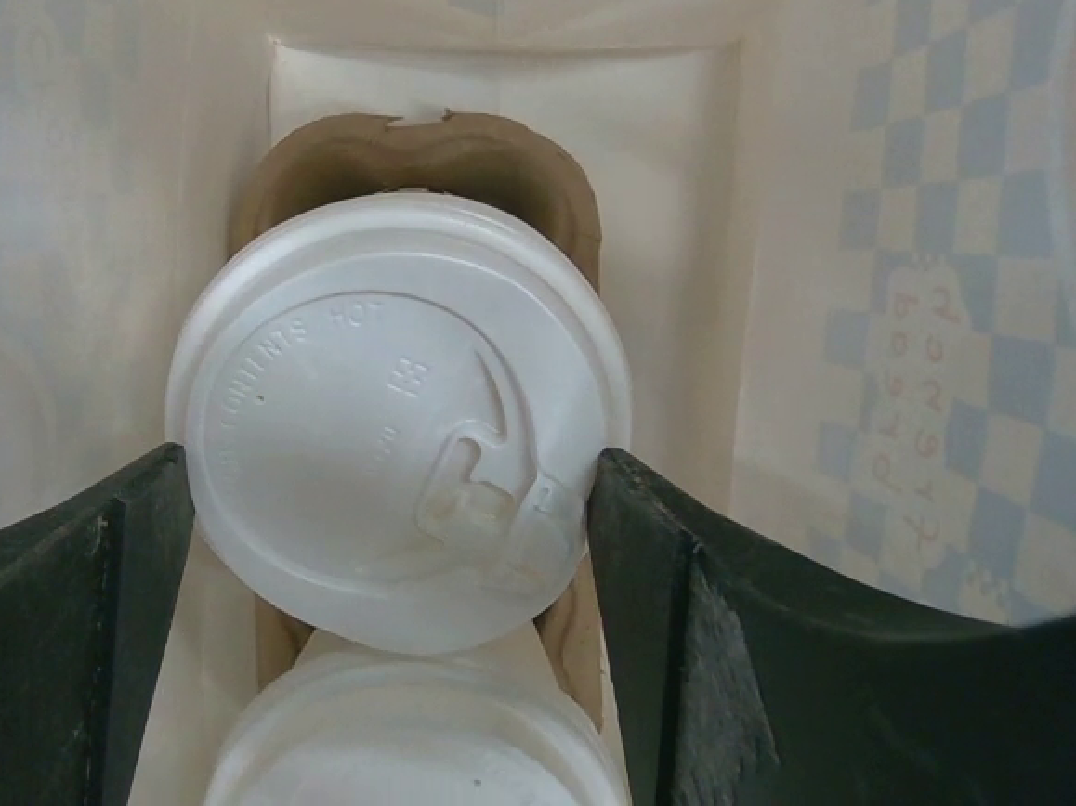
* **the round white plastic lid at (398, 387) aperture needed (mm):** 74
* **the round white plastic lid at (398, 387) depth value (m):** 0.136
